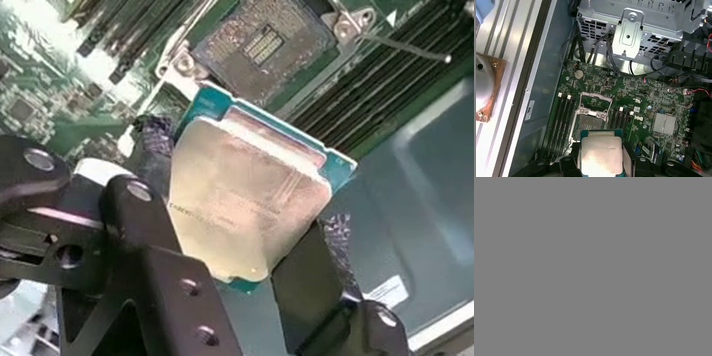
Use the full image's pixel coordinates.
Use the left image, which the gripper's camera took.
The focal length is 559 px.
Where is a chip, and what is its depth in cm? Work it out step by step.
Location: (243, 198)
Opposite edges: (171, 155), (305, 230)
Span in pixels = √((305 - 171)² + (230 - 155)²) = 154 px
True span ≈ 4.2 cm
Depth = focal length × true span / span in pixels = 559 × 4.2 / 154 = 15.2 cm
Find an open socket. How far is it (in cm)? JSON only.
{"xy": [272, 30], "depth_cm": 28.7}
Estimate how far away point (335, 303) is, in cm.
12.8
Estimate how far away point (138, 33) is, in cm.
29.0
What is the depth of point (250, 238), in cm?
15.2
